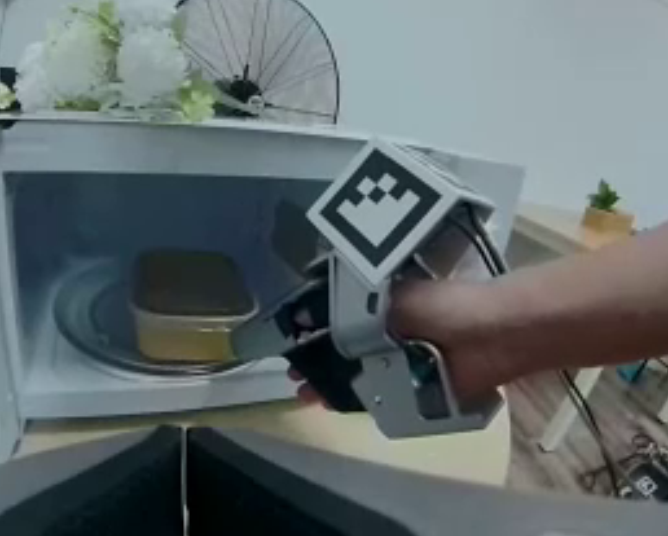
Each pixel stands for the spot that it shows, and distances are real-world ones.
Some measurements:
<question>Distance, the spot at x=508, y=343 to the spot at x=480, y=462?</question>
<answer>21.3 centimetres</answer>
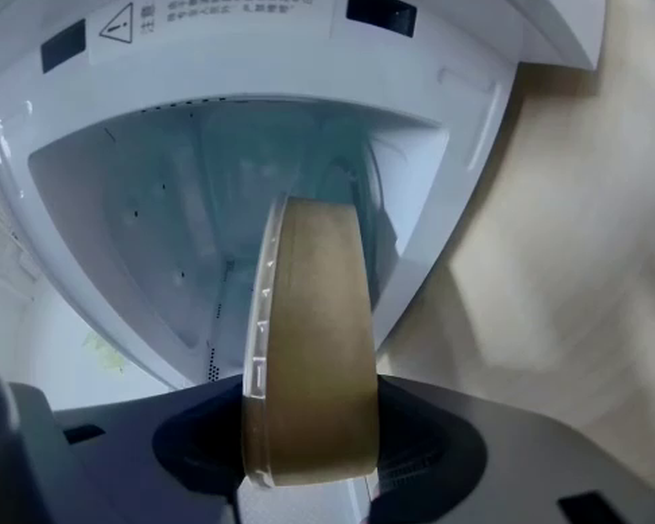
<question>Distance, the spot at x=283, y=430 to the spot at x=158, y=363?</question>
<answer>16.2 centimetres</answer>
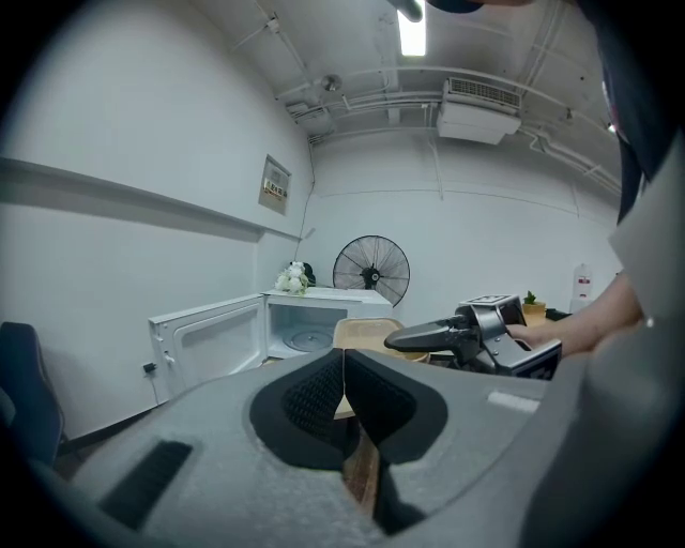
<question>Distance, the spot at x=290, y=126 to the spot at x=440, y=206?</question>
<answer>212.2 centimetres</answer>
